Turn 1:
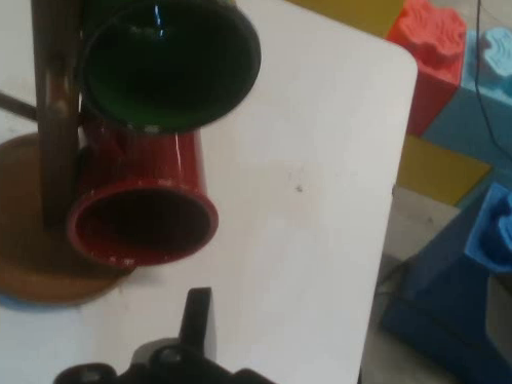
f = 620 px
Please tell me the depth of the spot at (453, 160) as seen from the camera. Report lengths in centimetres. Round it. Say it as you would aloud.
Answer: one hundred twenty-one centimetres
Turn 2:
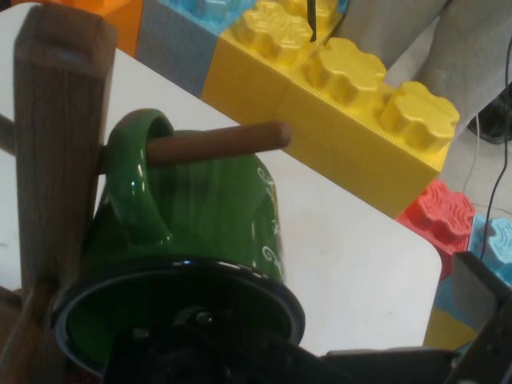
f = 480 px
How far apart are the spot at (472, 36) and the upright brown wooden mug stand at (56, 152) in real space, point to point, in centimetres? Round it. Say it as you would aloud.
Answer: ninety centimetres
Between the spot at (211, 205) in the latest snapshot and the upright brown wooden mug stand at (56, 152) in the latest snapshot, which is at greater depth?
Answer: the spot at (211, 205) in the latest snapshot
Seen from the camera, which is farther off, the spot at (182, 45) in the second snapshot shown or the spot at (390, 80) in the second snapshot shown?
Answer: the spot at (390, 80) in the second snapshot shown
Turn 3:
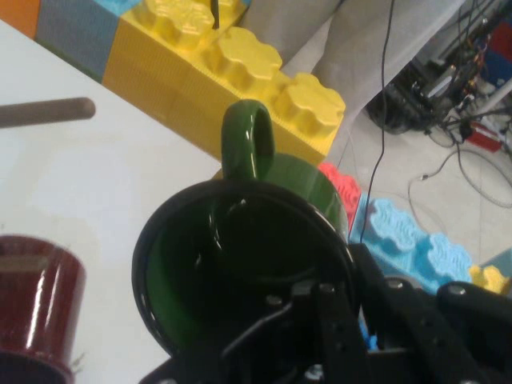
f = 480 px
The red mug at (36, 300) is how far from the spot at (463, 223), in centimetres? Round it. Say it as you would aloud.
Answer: one hundred eighty-four centimetres
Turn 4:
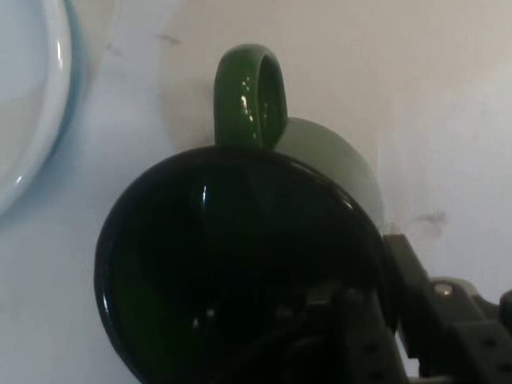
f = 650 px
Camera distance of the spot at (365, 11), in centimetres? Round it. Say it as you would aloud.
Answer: twenty-seven centimetres
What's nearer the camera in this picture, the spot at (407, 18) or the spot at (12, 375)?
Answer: the spot at (407, 18)
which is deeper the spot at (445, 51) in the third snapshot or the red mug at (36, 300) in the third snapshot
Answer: the spot at (445, 51) in the third snapshot
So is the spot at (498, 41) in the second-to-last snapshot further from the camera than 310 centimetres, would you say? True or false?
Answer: false
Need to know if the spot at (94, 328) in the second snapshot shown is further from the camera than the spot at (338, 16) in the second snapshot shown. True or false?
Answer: false
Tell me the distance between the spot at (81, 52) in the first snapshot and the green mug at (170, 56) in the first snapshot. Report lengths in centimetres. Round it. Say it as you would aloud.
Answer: eight centimetres
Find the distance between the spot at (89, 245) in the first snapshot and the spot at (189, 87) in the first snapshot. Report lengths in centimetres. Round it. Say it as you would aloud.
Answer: fourteen centimetres
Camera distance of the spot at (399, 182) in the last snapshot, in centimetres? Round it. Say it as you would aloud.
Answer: twenty-eight centimetres
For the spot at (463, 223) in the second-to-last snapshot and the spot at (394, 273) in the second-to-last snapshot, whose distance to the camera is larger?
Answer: the spot at (463, 223) in the second-to-last snapshot
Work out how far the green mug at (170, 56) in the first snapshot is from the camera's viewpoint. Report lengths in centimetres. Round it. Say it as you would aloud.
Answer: thirty-six centimetres
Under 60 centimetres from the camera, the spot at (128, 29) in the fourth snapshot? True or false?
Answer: true
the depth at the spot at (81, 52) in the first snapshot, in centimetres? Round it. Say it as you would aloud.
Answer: twenty-nine centimetres
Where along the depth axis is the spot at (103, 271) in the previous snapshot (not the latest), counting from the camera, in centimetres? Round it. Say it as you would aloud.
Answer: forty-eight centimetres
